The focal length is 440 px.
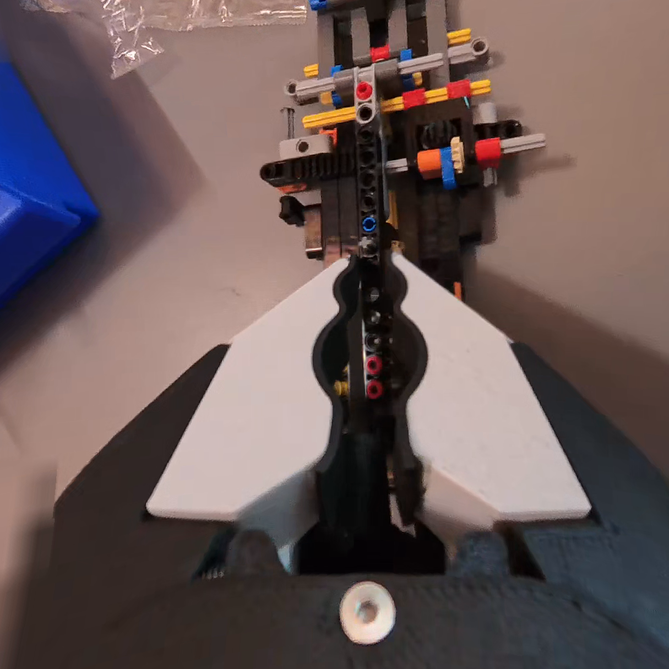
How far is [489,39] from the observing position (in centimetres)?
17.0

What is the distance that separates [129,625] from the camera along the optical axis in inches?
2.08

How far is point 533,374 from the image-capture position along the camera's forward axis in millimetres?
85

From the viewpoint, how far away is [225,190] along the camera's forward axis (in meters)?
0.210

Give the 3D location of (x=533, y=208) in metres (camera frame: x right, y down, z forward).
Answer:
(0.079, -0.050, 0.163)

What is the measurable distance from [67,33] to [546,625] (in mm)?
325

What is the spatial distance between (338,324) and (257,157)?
135 mm

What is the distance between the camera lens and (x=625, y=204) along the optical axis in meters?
0.153

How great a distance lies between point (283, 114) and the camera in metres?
0.197

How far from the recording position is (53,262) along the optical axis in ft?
0.795

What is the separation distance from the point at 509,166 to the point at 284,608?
16.9cm

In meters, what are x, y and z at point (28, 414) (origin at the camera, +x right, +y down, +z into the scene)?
(-0.153, 0.039, 0.244)

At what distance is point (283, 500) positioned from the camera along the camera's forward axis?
0.070m

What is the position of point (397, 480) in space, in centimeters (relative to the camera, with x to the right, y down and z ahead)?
(1.2, 2.5, 7.8)

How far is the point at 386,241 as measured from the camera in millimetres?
148
